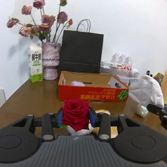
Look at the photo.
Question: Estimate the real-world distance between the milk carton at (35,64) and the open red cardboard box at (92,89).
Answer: 359 mm

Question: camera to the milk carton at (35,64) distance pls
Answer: 494 mm

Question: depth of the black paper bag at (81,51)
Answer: 555 mm

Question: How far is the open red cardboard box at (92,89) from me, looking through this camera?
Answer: 376 mm

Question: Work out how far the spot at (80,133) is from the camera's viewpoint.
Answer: 204 mm

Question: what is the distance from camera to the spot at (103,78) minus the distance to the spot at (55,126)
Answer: 517 mm

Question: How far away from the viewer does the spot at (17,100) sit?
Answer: 324 mm

